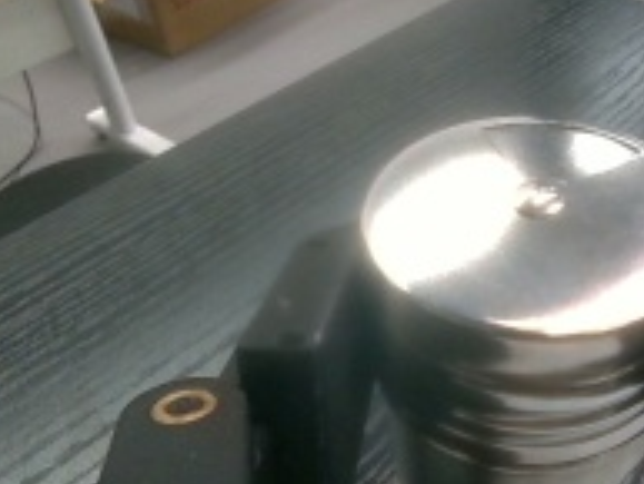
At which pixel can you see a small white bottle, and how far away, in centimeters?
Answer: Small white bottle not found
